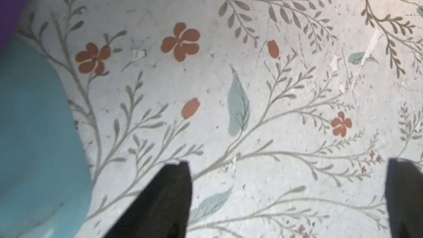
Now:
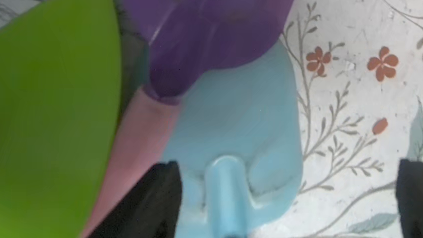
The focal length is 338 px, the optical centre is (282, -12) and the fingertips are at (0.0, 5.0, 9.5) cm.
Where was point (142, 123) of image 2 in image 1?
out of view
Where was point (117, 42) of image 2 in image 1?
out of view
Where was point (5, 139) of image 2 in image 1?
out of view
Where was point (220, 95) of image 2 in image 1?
out of view
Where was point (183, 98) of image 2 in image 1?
out of view
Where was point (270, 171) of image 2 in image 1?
[25, 208]
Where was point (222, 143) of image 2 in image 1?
out of view
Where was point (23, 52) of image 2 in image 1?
out of view
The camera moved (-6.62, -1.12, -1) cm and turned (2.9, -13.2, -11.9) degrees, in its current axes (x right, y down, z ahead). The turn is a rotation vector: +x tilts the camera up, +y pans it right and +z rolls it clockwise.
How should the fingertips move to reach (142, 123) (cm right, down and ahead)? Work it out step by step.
Same point in image 1: out of view, so can't triangulate
Depth by eye: about 11.9 cm
Right of the camera: about -4.9 cm
Down from the camera: about 4.5 cm
Offset = (right, down, depth) - fingertips = (-4.9, 4.5, 11.9) - (0.0, 5.0, 9.5) = (-4.9, -0.5, 2.4) cm
Is that point where the fingertips would close? no
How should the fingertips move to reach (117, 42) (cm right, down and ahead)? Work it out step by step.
Same point in image 1: out of view, so can't triangulate
Depth by eye: about 12.8 cm
Right of the camera: about -6.2 cm
Down from the camera: about 1.9 cm
Offset = (right, down, depth) - fingertips = (-6.2, 1.9, 12.8) - (0.0, 5.0, 9.5) = (-6.2, -3.1, 3.3) cm
Is that point where the fingertips would close? no
